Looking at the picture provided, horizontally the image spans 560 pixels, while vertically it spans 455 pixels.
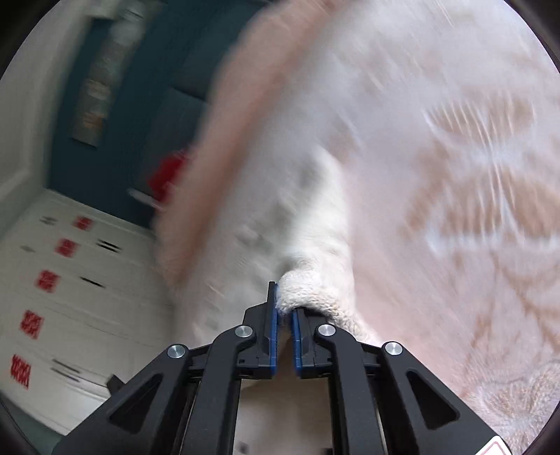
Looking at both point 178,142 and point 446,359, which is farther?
point 178,142

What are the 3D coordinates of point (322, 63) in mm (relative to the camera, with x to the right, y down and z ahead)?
(82, -336, 324)

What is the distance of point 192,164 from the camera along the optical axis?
0.729m

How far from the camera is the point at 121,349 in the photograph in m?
0.956

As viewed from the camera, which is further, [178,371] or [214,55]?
[214,55]

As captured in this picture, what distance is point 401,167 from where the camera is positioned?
12.8cm

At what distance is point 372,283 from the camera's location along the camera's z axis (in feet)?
0.384

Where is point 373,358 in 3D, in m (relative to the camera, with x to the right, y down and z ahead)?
(0.034, 0.046, 0.065)

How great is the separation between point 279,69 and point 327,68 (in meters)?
0.455

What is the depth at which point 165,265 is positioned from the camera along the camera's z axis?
0.865 meters

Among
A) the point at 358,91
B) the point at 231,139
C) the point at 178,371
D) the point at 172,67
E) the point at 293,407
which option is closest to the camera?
the point at 178,371

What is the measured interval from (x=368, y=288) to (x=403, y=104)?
0.150 metres

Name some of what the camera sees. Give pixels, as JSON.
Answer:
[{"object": "pink floral cover", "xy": [473, 175]}]

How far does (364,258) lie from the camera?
0.421ft

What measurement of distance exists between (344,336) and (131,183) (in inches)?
74.70

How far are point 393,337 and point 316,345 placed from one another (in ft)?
0.170

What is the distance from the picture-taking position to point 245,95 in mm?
651

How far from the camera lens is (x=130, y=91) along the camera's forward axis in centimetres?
105.2
